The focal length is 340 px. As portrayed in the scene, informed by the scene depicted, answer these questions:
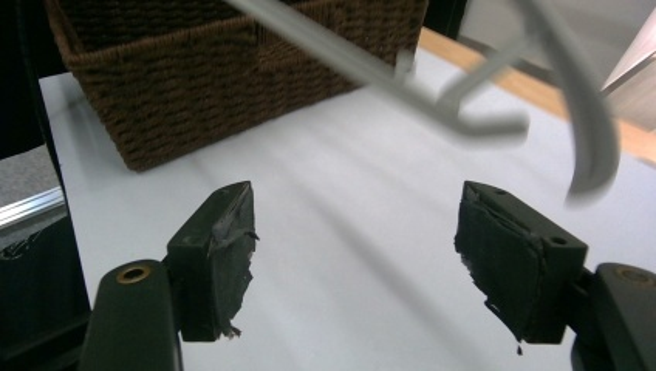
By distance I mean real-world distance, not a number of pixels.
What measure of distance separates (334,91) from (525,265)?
36.7 cm

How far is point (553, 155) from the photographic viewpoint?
356 millimetres

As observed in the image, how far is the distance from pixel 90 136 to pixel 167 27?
20.5 cm

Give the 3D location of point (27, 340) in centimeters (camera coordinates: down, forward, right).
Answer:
(11.7, 25.1, -22.5)

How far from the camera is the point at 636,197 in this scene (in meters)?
0.318

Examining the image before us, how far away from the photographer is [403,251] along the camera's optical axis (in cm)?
27.6

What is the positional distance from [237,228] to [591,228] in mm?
330

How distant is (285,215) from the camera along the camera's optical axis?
0.986 feet

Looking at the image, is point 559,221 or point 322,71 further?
point 322,71

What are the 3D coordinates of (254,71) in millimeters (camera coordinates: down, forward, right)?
(-112, 332, -72)

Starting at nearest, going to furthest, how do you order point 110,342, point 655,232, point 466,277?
point 110,342
point 466,277
point 655,232

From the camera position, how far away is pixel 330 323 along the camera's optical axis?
23.7cm

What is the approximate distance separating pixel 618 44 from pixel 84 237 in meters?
1.814

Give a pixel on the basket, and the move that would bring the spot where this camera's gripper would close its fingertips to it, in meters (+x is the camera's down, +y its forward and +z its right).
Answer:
(232, 70), offset (-0.116, 0.206, -0.099)

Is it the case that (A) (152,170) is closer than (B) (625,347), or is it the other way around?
(B) (625,347)

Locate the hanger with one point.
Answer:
(596, 132)

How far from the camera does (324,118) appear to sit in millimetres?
393

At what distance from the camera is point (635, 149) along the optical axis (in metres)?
0.383

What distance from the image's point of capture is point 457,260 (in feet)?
0.888
